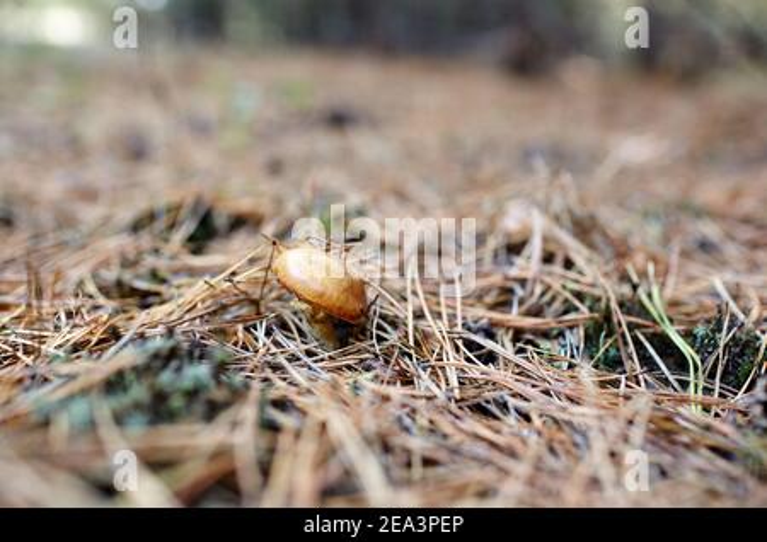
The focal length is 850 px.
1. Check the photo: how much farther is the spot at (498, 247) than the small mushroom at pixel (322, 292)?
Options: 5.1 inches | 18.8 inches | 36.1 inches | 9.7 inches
5.1 inches
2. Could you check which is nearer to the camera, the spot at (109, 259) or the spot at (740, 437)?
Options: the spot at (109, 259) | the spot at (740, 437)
the spot at (740, 437)
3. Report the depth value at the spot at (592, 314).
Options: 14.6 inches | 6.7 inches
14.6 inches
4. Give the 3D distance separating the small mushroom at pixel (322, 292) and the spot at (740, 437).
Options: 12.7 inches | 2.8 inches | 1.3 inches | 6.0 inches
6.0 inches
